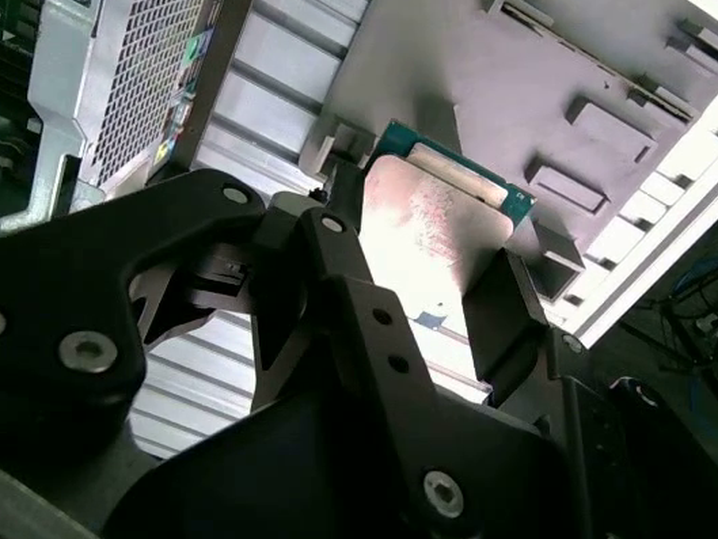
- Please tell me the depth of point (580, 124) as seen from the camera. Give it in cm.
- 33.3 cm
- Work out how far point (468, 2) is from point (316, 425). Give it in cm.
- 30.4 cm
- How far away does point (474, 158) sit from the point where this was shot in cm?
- 36.2 cm
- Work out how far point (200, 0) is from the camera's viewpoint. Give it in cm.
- 27.2 cm
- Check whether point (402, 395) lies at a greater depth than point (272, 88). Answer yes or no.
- No
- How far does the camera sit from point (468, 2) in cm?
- 31.1 cm
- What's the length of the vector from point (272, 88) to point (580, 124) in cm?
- 20.0 cm
